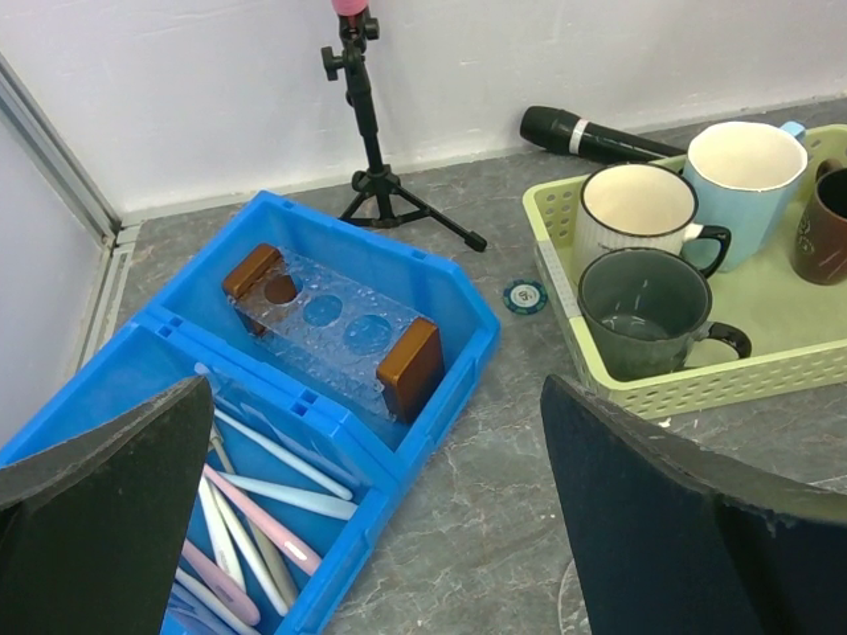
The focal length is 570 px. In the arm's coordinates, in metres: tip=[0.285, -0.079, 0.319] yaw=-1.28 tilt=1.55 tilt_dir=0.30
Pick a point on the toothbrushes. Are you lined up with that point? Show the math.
Toothbrushes: at (267, 523)
Where the gripper would land if it went straight down: (448, 622)
Gap right in the picture: about -0.129 m
Gap up in the picture: about 0.068 m
Picture right, in the arm's axes = (cos(yaw), sin(yaw)) = (cos(-1.28), sin(-1.28)) = (0.287, -0.958)
Picture up, in the arm's axes = (-sin(yaw), cos(yaw)) = (0.958, 0.287)
Move = gap right * picture right + gap up * picture up = -0.129 * (0.287, -0.958) + 0.068 * (0.958, 0.287) = (0.028, 0.143) m
New position = tip + move = (0.285, -0.079) + (0.028, 0.143) = (0.313, 0.064) m
Length of the move = sqrt(0.028^2 + 0.143^2) = 0.146 m
Lined up (within 0.02 m)? 0.146 >= 0.02, so no
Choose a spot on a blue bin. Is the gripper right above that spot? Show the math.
Blue bin: at (455, 311)
Where the gripper would land if it went straight down: (448, 622)
Gap right in the picture: about 0.025 m
Gap up in the picture: about 0.211 m
Picture right, in the arm's axes = (cos(yaw), sin(yaw)) = (cos(-1.28), sin(-1.28)) = (0.287, -0.958)
Picture up, in the arm's axes = (-sin(yaw), cos(yaw)) = (0.958, 0.287)
Move = gap right * picture right + gap up * picture up = 0.025 * (0.287, -0.958) + 0.211 * (0.958, 0.287) = (0.209, 0.037) m
New position = tip + move = (0.285, -0.079) + (0.209, 0.037) = (0.494, -0.042) m
Length of the move = sqrt(0.209^2 + 0.037^2) = 0.212 m
Lined up (within 0.02 m)? 0.212 >= 0.02, so no
